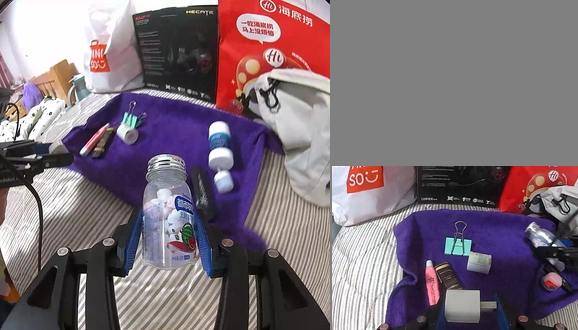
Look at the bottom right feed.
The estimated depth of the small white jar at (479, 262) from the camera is 7.0 inches.
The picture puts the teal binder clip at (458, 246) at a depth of 8.1 inches.
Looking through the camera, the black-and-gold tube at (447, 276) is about 6.9 inches away.
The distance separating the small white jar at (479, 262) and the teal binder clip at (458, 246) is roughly 1.9 inches.
